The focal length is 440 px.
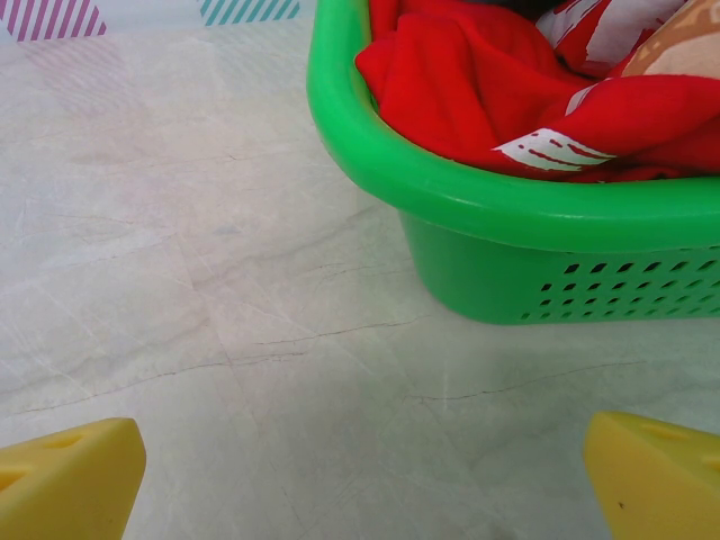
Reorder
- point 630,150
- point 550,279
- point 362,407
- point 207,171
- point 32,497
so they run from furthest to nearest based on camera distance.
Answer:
1. point 207,171
2. point 362,407
3. point 550,279
4. point 630,150
5. point 32,497

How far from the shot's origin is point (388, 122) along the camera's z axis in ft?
0.366

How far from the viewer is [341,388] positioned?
0.546 ft

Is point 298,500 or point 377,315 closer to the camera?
point 298,500

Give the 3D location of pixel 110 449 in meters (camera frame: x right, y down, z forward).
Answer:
(-0.046, 0.034, 0.083)

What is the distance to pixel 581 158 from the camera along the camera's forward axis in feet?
0.294

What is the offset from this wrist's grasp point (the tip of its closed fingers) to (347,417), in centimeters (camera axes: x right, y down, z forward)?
(-0.4, 1.8, 6.6)

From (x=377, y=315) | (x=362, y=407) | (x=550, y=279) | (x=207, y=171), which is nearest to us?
(x=550, y=279)

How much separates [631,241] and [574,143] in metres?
0.024

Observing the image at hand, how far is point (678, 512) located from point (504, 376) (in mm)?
98

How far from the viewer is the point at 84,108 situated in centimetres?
31.3

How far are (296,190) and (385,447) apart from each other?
0.142 metres

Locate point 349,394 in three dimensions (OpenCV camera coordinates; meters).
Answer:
(-0.002, 0.046, 0.165)

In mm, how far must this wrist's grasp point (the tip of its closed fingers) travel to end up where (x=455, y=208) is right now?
53

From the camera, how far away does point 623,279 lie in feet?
0.457

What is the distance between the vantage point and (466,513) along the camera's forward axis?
13.7 cm

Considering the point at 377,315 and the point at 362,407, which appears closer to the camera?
the point at 362,407

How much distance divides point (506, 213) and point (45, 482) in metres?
0.094

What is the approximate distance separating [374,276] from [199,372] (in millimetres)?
83

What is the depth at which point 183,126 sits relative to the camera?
0.288 meters

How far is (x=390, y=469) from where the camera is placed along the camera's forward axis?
14.7 cm

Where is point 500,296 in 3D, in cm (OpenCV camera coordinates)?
(5.1, 0.9, 15.4)

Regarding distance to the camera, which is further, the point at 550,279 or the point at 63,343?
the point at 63,343

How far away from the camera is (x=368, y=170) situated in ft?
0.335

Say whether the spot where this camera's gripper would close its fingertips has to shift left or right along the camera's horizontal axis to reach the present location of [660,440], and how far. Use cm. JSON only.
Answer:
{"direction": "right", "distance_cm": 5.1}

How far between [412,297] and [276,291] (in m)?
0.060

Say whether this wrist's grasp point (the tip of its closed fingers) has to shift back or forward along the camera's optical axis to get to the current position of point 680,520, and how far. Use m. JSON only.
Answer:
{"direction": "back", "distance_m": 0.025}
